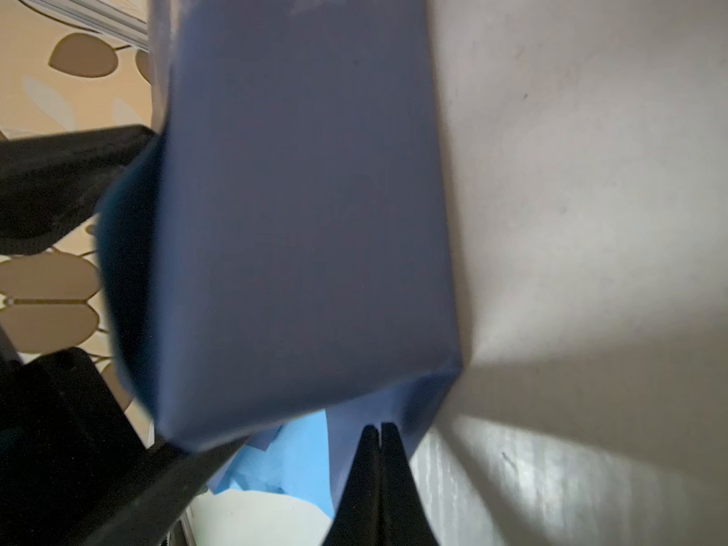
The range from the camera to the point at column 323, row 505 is 0.148 m.
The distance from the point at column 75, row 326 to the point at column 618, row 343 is 0.726 m.
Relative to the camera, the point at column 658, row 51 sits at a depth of 0.057 m.
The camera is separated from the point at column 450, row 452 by 0.095 m.
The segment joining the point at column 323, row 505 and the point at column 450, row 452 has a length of 0.086 m.
